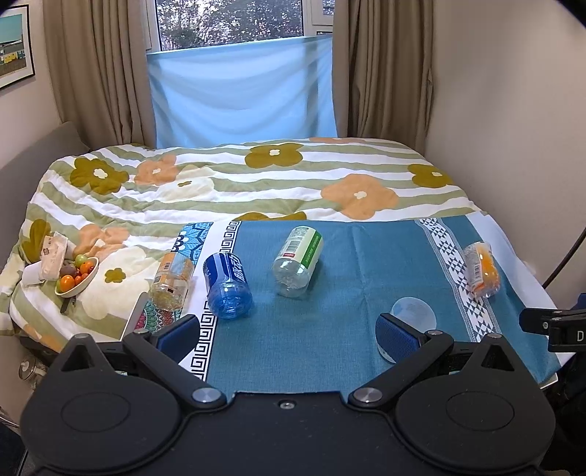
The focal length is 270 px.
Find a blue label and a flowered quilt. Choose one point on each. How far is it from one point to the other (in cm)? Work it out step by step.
Blue label: at (220, 266), depth ~ 41.2 cm
Flowered quilt: at (123, 202), depth ~ 103.3 cm
Gap across the image ~ 67.4 cm
Depth gap = 103.3 - 41.2 = 62.1 cm
Total distance = sqrt(gap across the image**2 + depth gap**2) = sqrt(67.4**2 + 62.1**2) = 91.6 cm
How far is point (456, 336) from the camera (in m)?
0.357
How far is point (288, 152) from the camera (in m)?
1.210
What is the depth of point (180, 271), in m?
0.425
